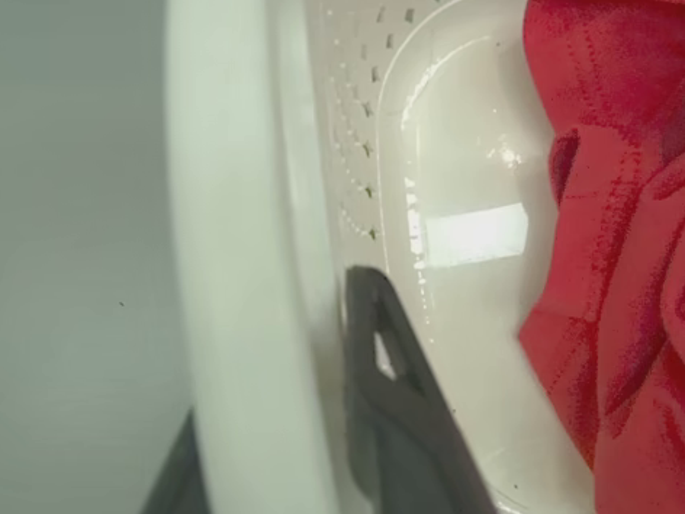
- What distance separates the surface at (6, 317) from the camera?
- 21.1cm
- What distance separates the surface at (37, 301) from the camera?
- 21.3cm
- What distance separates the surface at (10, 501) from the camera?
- 20.7cm
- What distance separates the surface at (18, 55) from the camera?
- 22.1cm
